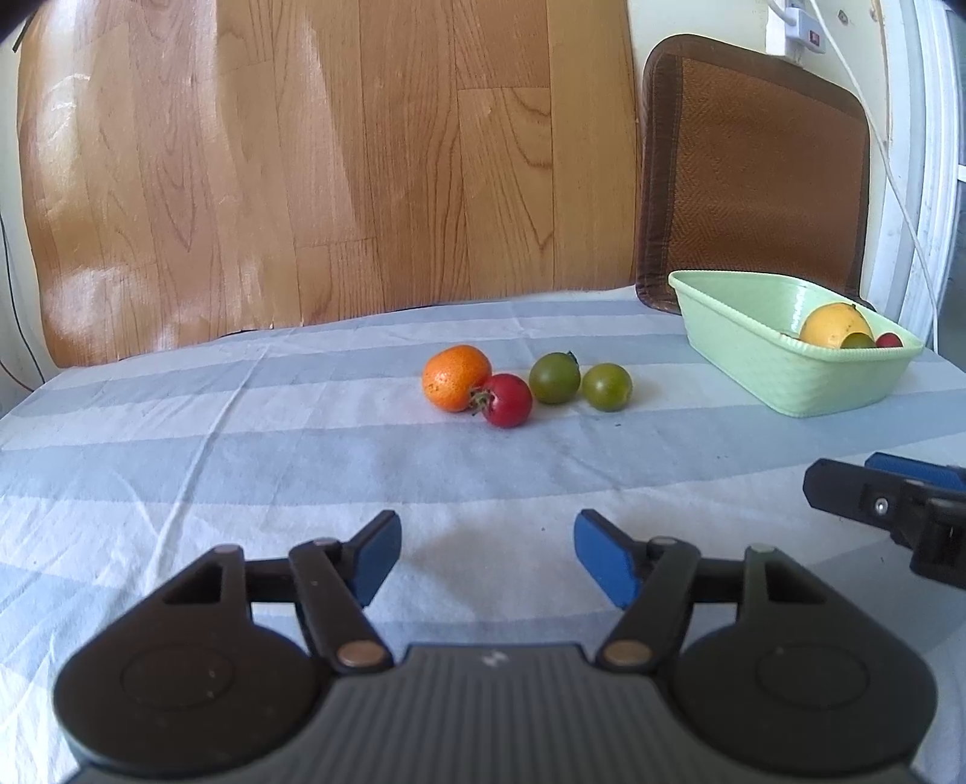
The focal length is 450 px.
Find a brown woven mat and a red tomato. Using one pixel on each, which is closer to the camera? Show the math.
Brown woven mat: at (755, 175), depth: about 39.3 cm
Red tomato: at (506, 400), depth: about 22.8 cm
Compare the depths: 22.8 < 39.3
Closer to the camera: red tomato
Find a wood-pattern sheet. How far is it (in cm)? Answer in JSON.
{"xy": [302, 151], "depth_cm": 35.6}
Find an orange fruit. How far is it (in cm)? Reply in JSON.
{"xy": [456, 377], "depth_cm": 23.5}
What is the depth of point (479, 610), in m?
0.15
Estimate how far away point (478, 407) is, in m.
0.23
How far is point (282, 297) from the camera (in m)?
0.42
